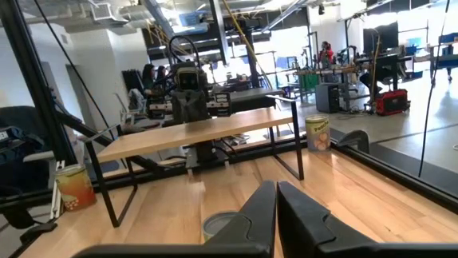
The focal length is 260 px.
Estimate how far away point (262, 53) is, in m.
4.78
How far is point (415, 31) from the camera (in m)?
4.66
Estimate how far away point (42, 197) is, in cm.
67.8
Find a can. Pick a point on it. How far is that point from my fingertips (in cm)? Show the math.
Where the fingertips would meet: at (278, 189), depth ≈ 10.9 cm
Can: at (72, 176), depth ≈ 60.0 cm
Ahead = object depth − fingertip depth = 60.0 − 10.9 = 49.1 cm
Right of the fingertips ≈ -43.5 cm
Down from the fingertips ≈ 5.5 cm
Straight-line distance = √(ahead² + right² + down²) = √(49.1² + (-43.5)² + 5.5²) = 65.8 cm
